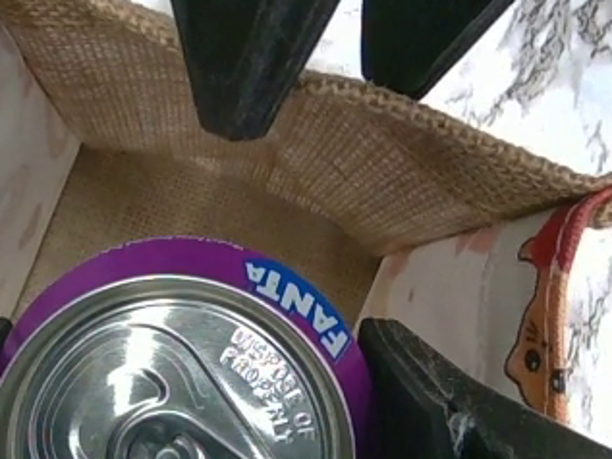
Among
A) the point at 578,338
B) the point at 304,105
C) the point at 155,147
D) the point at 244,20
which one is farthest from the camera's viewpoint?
the point at 578,338

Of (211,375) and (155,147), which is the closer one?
(211,375)

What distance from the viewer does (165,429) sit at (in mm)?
106

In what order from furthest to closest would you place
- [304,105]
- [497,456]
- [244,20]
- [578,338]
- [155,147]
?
[578,338] → [155,147] → [304,105] → [244,20] → [497,456]

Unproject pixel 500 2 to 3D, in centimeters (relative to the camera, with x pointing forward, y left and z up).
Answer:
(12.3, -3.0, 3.5)

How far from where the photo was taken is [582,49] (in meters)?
0.304

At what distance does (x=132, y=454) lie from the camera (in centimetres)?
10.5

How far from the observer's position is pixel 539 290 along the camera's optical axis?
0.454 feet

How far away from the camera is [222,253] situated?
4.60 inches

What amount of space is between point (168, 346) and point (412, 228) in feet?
0.381

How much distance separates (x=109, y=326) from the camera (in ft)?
0.352

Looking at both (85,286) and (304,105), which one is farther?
(304,105)

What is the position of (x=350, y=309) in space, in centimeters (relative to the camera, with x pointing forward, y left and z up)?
(27.3, -1.5, -2.8)

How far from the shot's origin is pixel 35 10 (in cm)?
14.6

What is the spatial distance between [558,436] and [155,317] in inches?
2.17

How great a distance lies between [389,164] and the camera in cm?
16.8

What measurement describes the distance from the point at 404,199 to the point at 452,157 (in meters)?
0.044

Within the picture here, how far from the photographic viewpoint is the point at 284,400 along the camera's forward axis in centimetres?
10.9

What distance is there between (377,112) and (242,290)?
4.6cm

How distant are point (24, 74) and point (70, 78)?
0.46 inches

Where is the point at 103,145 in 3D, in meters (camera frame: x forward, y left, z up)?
(0.260, 0.071, 0.029)

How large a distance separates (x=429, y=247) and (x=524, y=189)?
7.5 cm

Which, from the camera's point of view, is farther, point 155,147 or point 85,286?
point 155,147
